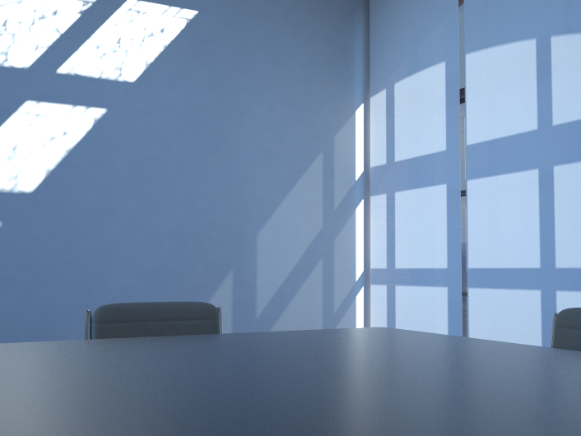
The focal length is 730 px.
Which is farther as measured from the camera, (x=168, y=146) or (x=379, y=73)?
(x=379, y=73)

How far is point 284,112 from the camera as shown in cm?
605

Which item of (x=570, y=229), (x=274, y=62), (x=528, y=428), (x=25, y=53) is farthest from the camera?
(x=274, y=62)

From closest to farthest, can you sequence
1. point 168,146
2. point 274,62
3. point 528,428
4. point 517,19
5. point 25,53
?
point 528,428, point 517,19, point 25,53, point 168,146, point 274,62

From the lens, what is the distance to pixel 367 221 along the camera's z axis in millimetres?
6335

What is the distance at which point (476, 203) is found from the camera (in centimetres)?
498

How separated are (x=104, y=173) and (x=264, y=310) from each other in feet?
5.36

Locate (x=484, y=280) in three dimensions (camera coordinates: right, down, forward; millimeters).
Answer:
(1317, 428, 4886)

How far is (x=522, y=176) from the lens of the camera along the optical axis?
4.59 meters

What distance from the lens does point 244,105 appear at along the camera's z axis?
19.3ft

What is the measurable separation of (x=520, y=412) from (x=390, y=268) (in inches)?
186

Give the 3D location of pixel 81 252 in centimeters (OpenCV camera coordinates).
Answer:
(-148, 25, 527)

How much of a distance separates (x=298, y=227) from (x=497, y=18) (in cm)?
228

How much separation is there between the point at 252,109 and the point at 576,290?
2.95 metres

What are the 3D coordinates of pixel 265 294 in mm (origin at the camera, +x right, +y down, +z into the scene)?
(-199, 617, 5870)

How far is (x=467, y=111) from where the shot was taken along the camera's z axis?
511 cm

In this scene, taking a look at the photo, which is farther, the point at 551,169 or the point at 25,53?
the point at 25,53

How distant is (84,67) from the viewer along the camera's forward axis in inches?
211

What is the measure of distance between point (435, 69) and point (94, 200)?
2.70 m

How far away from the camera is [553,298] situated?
4321 millimetres

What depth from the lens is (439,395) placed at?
140 centimetres

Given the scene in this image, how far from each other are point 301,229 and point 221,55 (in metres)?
1.54

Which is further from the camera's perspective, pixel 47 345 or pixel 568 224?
pixel 568 224
